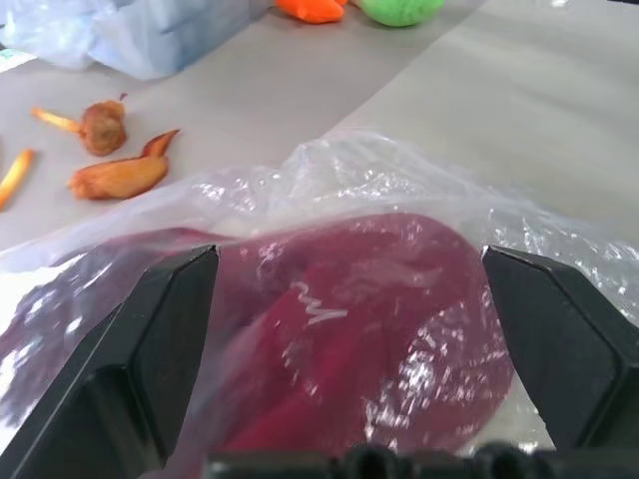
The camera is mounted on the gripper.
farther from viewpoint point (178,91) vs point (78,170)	Point (178,91)
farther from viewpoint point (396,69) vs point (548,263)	Point (396,69)
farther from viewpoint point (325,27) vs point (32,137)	Point (325,27)
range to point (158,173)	27.1 centimeters
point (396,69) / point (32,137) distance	31.3 centimeters
